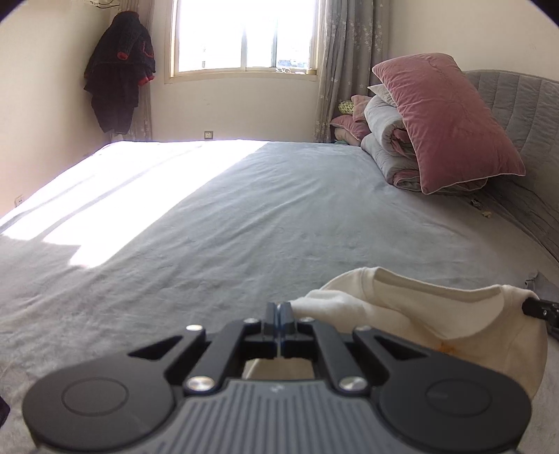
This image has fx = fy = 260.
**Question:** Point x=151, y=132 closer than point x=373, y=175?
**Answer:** Nope.

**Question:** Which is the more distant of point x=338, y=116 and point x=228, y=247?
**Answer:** point x=338, y=116

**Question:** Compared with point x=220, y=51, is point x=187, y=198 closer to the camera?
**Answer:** Yep.

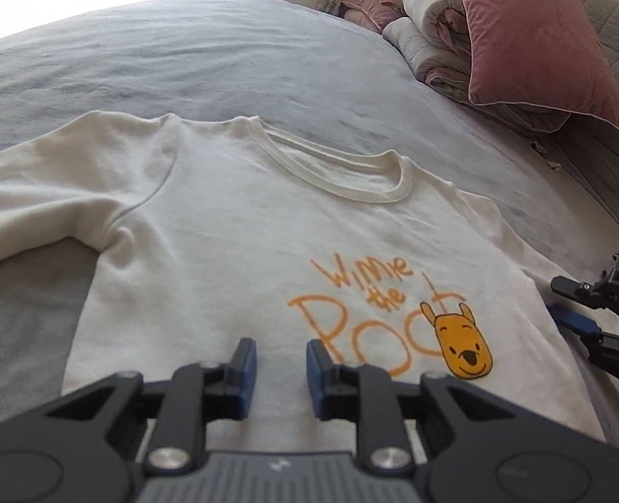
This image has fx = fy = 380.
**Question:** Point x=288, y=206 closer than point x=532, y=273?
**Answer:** Yep.

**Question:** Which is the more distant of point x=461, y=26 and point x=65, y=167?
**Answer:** point x=461, y=26

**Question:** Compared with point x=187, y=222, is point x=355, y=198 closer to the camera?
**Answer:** Nope.

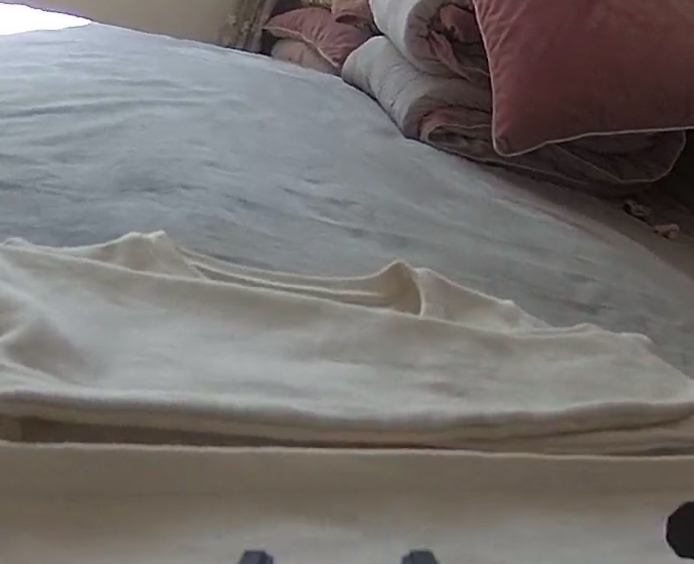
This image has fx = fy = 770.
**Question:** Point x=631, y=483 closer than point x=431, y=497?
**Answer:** Nope.

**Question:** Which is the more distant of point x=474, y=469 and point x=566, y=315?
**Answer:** point x=566, y=315

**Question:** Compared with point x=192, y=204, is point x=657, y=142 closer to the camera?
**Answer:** Nope.

